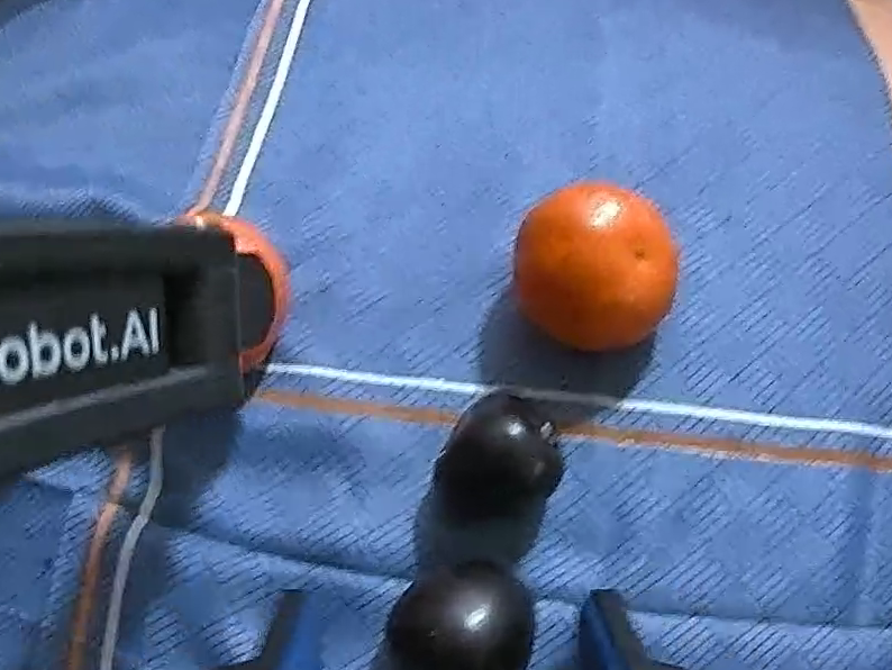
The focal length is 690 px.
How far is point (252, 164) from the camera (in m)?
0.183
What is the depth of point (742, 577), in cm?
13.6
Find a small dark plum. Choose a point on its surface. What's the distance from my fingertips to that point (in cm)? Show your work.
Where the fingertips would meet: at (448, 621), depth ≈ 12.9 cm
Small dark plum: at (461, 624), depth ≈ 12.0 cm
Forward = object depth - fingertip depth = 12.0 - 12.9 = -0.9 cm
Right of the fingertips ≈ 0.2 cm
Down from the fingertips ≈ -0.2 cm
Distance = √(forward² + right² + down²) = √((-0.9)² + 0.2² + (-0.2)²) = 0.9 cm
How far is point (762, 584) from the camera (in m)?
0.135
